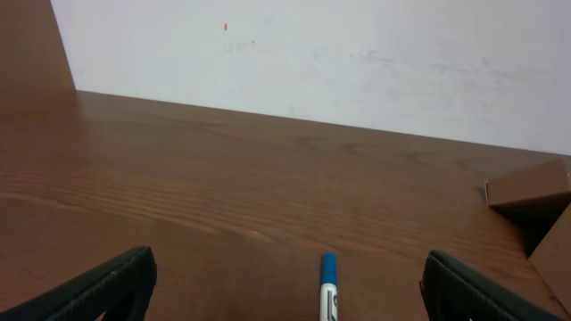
Left or right of the claw is the blue marker at <327, 294>?
Right.
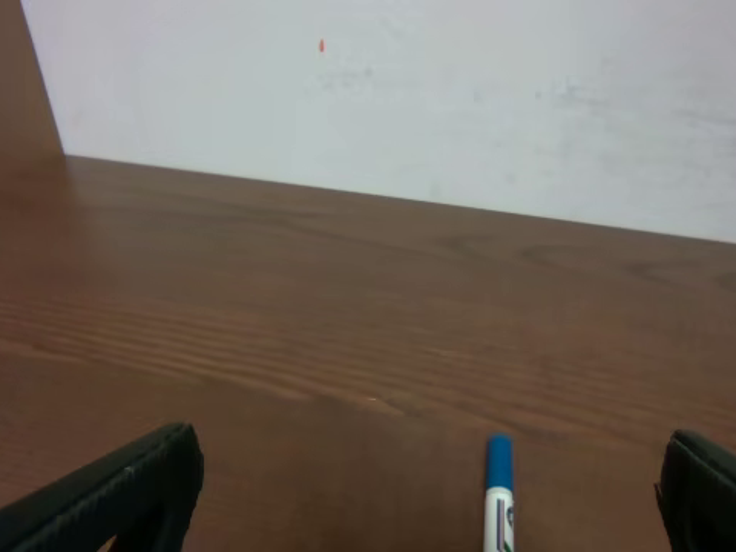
Left or right of the claw is the blue marker at <502, 451>?
Right.
